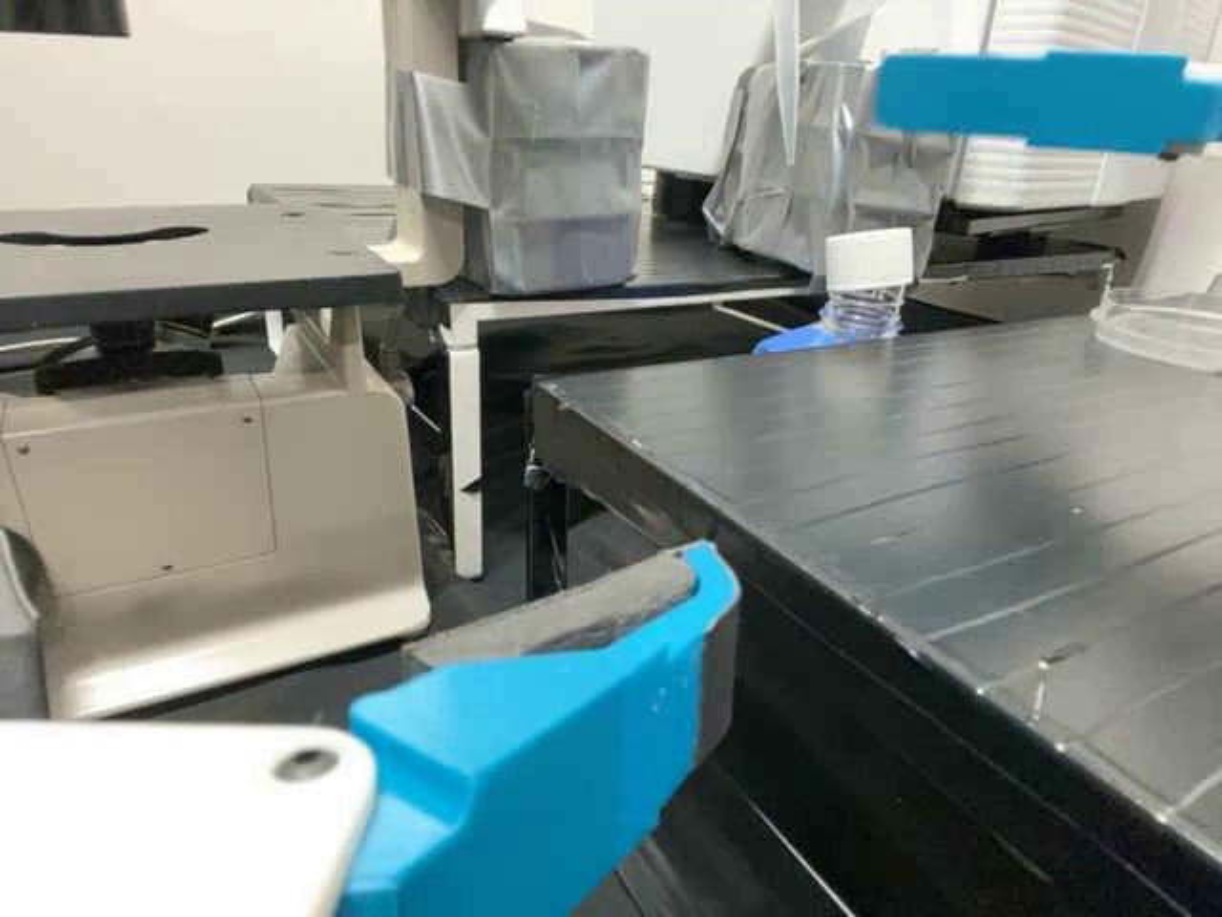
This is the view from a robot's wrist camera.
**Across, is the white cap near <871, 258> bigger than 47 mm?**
nope

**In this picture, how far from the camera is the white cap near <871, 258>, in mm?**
381 mm from the camera.

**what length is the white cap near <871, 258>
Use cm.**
I'd guess 3.7 cm.

